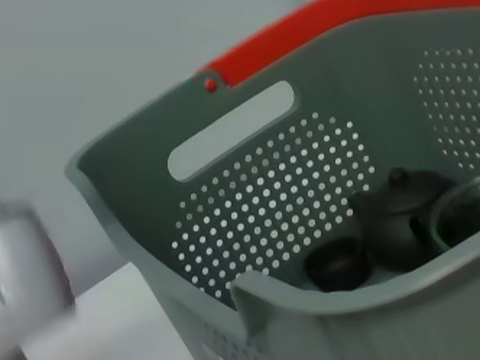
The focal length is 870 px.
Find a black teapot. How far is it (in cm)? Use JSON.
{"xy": [392, 213], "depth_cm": 58.2}
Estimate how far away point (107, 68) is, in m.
0.84
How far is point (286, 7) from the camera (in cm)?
89.4
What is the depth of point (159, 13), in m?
0.85
